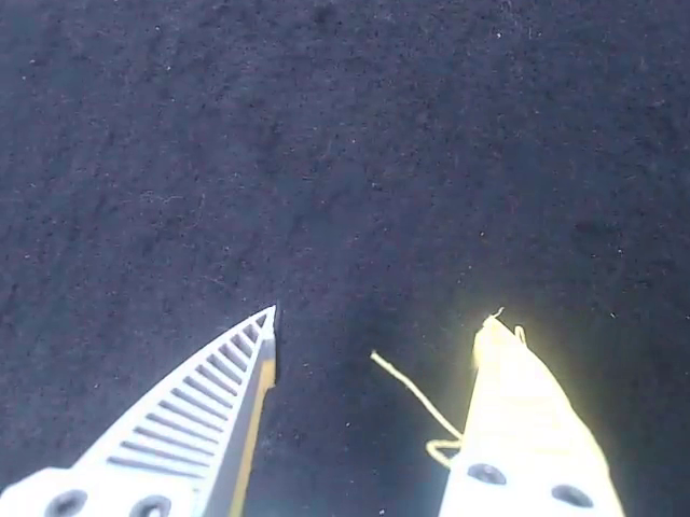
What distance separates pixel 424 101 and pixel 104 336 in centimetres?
14.1

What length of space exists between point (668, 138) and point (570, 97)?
0.038 meters

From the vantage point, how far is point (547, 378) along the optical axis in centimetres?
10.4

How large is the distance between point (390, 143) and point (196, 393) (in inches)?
4.61

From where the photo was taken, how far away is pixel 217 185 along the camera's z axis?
0.579ft

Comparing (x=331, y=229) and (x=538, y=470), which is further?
(x=331, y=229)

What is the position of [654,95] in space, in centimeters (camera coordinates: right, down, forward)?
(12.1, -5.9, 18.4)

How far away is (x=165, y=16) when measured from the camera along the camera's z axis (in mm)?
194

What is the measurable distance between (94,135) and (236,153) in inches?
2.10

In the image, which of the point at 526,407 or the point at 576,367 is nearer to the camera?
the point at 526,407

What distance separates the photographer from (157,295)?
0.550 ft

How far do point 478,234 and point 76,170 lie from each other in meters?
0.146

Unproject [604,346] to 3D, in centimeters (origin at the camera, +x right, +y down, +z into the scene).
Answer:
(9.0, 3.1, 16.3)

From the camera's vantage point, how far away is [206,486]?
0.076 metres

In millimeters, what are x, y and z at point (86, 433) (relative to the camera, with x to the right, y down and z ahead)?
(-79, 58, 158)

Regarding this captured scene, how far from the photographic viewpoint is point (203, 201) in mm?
175

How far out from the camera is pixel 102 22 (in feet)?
0.638

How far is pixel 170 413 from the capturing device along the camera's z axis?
0.301 feet

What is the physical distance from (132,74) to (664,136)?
20.0 centimetres

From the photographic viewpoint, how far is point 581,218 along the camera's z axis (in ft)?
0.567
